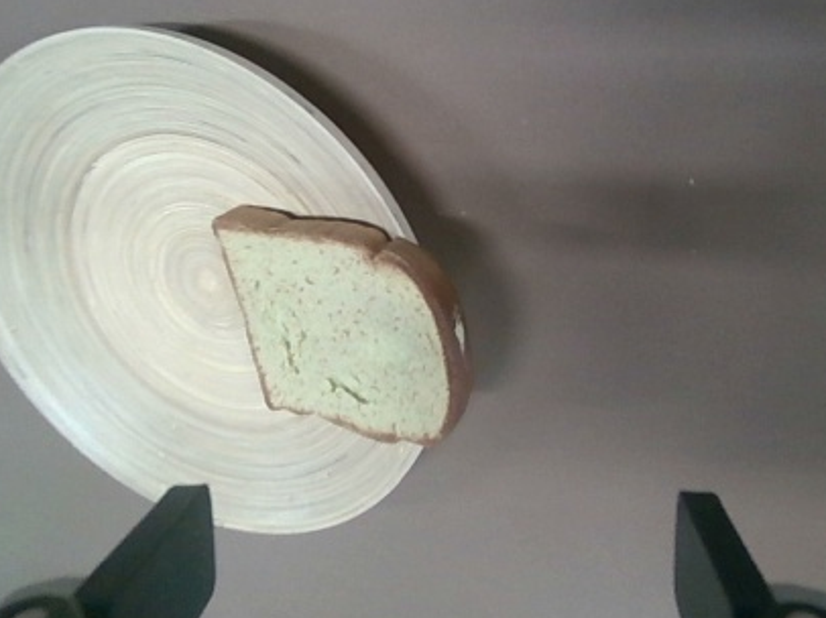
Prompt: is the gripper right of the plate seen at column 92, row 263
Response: yes

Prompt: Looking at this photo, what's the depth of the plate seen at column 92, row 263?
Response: about 0.468 meters

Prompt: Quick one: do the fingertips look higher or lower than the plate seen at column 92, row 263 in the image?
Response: lower

